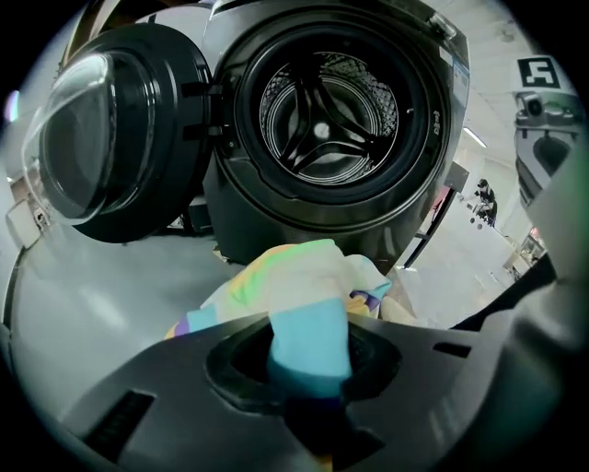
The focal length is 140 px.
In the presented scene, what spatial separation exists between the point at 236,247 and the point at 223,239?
0.048 meters

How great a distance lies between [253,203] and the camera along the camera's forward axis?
1.026ft

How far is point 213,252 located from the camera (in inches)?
19.85

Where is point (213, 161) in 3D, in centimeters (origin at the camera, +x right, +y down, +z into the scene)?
(-18.2, -17.0, 25.4)

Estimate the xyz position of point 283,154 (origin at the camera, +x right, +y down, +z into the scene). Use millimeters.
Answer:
(-27, -184, 273)

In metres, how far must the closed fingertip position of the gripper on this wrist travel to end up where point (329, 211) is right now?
0.247

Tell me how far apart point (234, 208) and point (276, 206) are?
0.111m

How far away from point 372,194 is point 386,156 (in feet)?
0.302

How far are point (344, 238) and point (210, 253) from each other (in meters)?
0.506

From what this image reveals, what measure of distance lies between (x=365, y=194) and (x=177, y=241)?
29.94 inches

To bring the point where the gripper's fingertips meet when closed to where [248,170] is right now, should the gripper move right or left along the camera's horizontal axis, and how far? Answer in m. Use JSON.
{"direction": "left", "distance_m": 0.111}

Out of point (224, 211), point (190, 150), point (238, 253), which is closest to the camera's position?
point (190, 150)

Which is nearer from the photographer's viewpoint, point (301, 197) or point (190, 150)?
point (190, 150)

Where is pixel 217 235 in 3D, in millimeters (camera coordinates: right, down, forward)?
(-243, -11, 396)

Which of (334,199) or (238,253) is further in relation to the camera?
(238,253)

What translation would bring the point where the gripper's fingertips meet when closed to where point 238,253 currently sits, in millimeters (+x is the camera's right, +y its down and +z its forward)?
(-195, -5, 322)

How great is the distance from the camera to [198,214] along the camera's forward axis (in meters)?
0.459

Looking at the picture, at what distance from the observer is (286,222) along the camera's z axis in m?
0.332

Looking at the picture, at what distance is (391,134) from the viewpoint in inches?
8.56

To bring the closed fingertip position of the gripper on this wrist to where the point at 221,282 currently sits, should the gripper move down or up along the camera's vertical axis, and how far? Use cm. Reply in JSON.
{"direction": "down", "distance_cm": 9.8}

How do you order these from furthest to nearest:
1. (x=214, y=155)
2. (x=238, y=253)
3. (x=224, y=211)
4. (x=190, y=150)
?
(x=238, y=253)
(x=224, y=211)
(x=214, y=155)
(x=190, y=150)

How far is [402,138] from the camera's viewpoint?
20.9 cm

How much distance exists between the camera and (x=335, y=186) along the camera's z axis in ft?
0.951

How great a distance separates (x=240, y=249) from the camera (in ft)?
1.369

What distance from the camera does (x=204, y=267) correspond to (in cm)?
47.1

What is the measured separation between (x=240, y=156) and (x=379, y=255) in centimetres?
45.3

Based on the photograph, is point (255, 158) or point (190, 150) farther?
point (255, 158)
